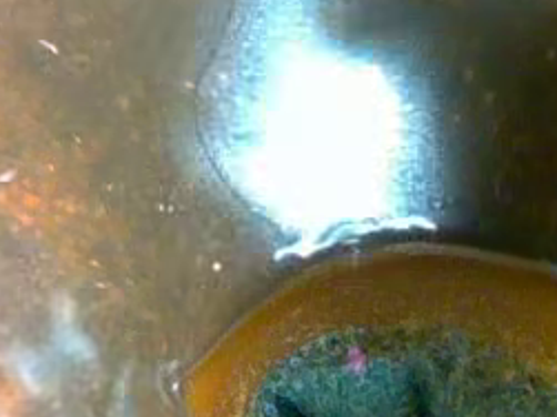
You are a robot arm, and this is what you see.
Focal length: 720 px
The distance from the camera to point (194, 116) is 0.09 meters.
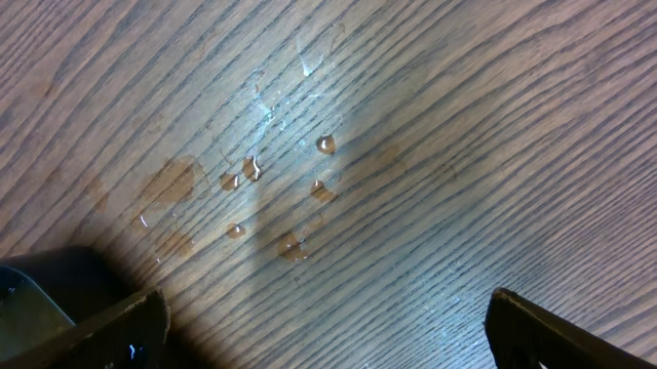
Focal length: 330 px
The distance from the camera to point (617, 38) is 0.15 meters.
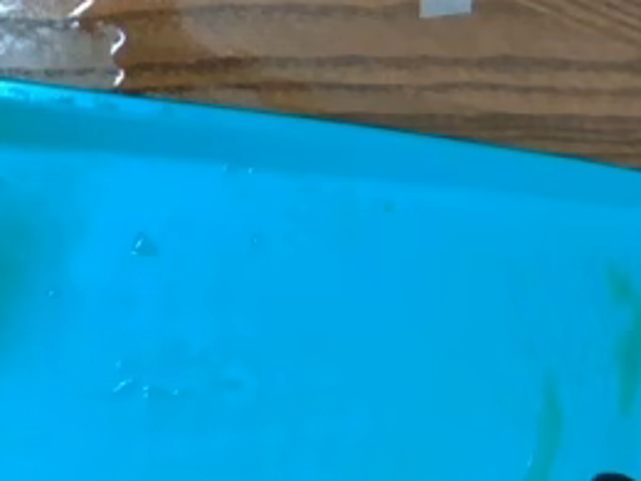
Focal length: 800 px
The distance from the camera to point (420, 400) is 0.31 meters.
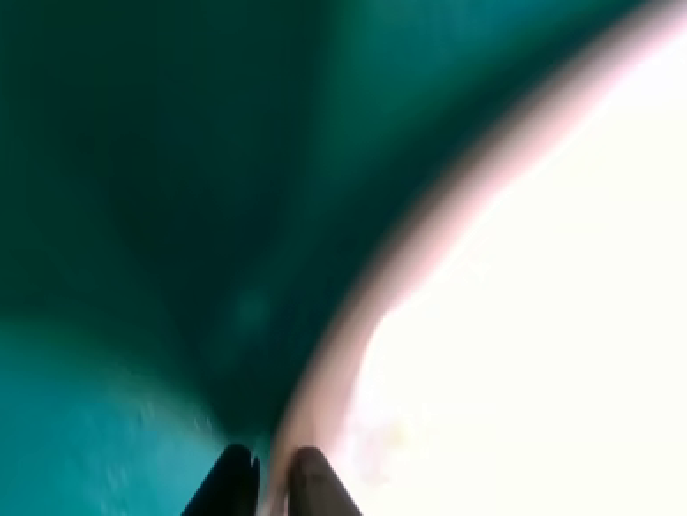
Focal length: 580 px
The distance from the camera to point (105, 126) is 0.07 meters.
